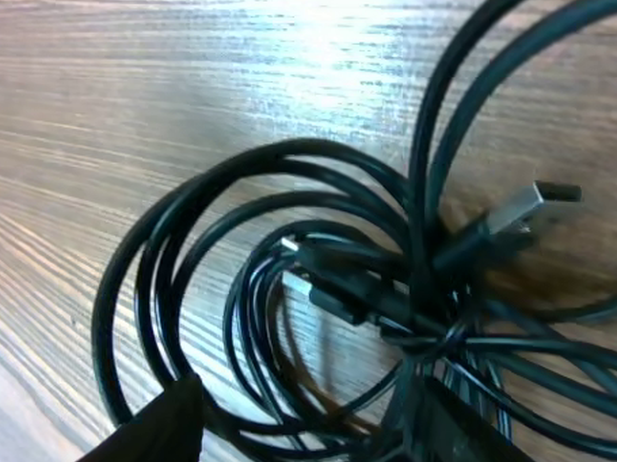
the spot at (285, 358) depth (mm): 163
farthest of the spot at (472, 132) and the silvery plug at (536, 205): spot at (472, 132)
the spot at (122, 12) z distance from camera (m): 0.18
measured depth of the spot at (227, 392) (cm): 18
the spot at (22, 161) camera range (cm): 25
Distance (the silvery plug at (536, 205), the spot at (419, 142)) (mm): 35
